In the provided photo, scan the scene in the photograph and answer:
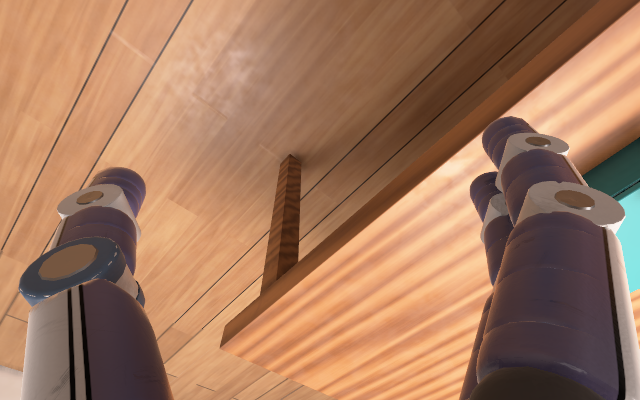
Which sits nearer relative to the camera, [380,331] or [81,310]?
[81,310]

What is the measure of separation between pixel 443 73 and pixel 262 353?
1.015 metres

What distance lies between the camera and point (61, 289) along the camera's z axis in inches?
2.72

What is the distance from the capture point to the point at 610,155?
0.398 m

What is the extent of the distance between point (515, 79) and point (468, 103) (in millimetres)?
846

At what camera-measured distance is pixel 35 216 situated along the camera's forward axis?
1347 mm

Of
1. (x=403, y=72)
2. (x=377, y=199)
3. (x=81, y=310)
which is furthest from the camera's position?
(x=403, y=72)

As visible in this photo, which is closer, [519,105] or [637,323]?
[519,105]

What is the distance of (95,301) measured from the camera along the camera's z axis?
66mm

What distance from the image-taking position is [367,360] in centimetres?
62.8

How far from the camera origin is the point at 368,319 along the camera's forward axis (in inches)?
21.98

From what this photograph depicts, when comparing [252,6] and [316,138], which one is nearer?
[252,6]

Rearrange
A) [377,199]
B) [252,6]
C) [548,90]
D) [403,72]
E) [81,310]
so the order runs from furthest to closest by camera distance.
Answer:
[403,72] > [252,6] > [377,199] > [548,90] > [81,310]

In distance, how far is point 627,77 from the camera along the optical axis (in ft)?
1.137

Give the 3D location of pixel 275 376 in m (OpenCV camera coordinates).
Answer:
(-0.290, 1.151, 2.086)

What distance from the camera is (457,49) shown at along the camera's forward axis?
104.8 cm

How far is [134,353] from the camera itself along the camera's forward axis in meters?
0.059

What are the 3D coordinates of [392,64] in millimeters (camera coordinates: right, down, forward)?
(242, -452, 1066)

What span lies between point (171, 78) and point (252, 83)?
0.876ft

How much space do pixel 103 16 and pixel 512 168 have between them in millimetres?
1248

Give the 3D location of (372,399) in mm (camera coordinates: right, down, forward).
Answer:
(117, 444, 713)

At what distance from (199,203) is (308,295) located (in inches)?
37.92

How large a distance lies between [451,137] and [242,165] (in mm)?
963
